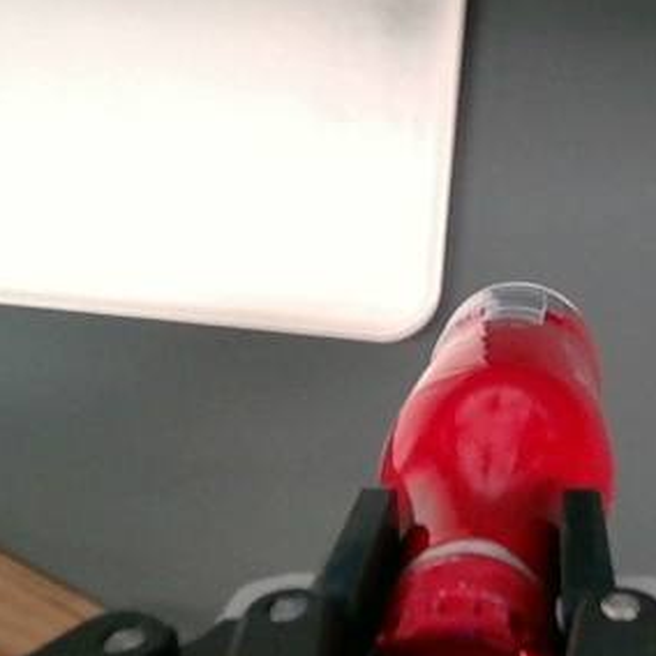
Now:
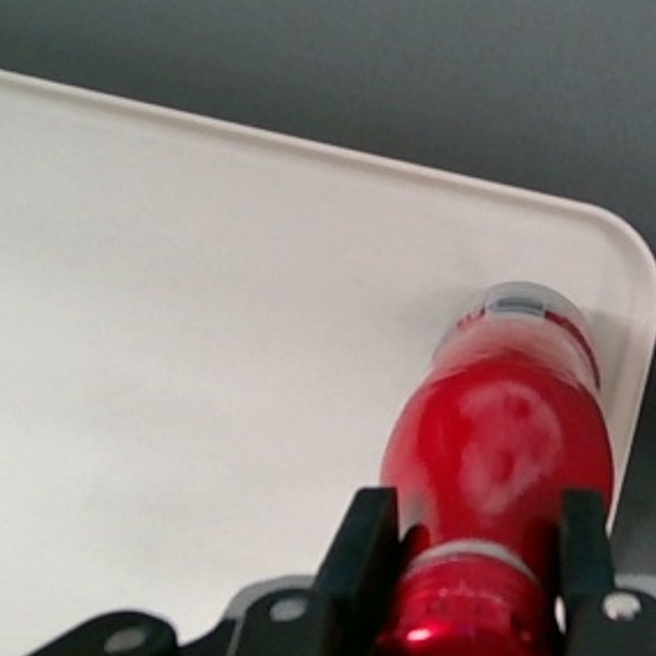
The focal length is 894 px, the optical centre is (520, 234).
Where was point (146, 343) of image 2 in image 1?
[135, 12]
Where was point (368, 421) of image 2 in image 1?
[293, 42]
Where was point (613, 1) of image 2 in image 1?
out of view
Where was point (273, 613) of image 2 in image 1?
on the gripper
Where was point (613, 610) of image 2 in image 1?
on the gripper
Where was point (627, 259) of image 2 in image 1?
out of view
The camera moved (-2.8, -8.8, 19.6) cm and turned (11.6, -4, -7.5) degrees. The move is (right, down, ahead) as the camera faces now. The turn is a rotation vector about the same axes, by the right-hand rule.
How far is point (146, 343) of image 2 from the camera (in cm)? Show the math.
Match in image 1: (135, 12)
Lens distortion: small
Corrected for the turn = (135, 12) rotated by (-11.6, 4, 7.5) degrees = (237, 159)
Disparity in y = 159 − 343 = -184 px
Pixels from centre = 159 − 234 = -75 px
Depth = (focal length × move down − pixels from centre × move ahead) / disparity = (894 × (-8.8) − (-75) × 19.6) / (-184) = (-7867.2 − (-1470)) / (-184) = -6397.2 / (-184) = 34.8 cm
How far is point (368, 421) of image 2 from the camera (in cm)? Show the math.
Match in image 1: (293, 42)
Lens distortion: small
Corrected for the turn = (293, 42) rotated by (-11.6, 4, 7.5) degrees = (377, 204)
Disparity in y = 204 − 421 = -217 px
Pixels from centre = 204 − 234 = -30 px
Depth = (focal length × move down − pixels from centre × move ahead) / disparity = (894 × (-8.8) − (-30) × 19.6) / (-217) = (-7867.2 − (-588)) / (-217) = -7279.2 / (-217) = 33.5 cm
